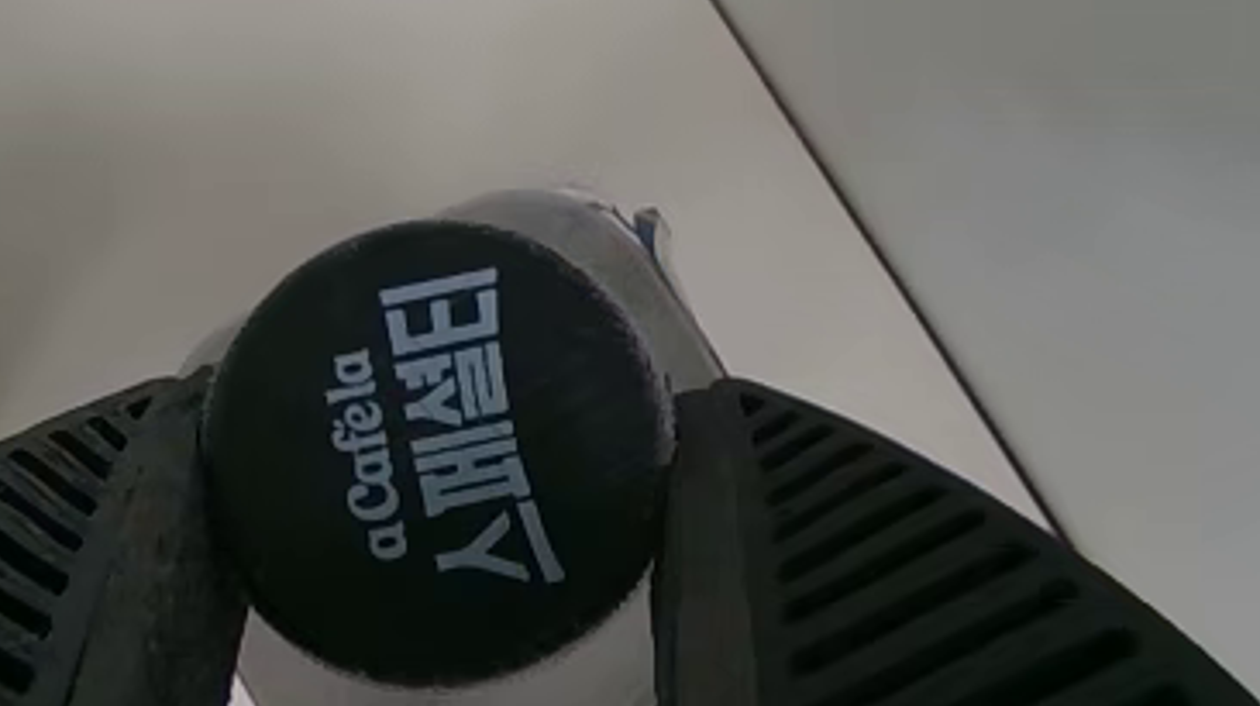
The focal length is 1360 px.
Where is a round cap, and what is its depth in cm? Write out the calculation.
Location: (442, 421)
Opposite edges: (334, 248), (539, 658)
Size in the image = sqrt((539 - 334)^2 + (658 - 248)^2) = 458 px
Physical size: about 3.7 cm
Distance = focal length * physical size / size in the image = 1360 * 3.7 / 458 = 11.0 cm
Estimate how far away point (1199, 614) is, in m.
0.27
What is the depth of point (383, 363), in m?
0.11
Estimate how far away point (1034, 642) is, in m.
0.08
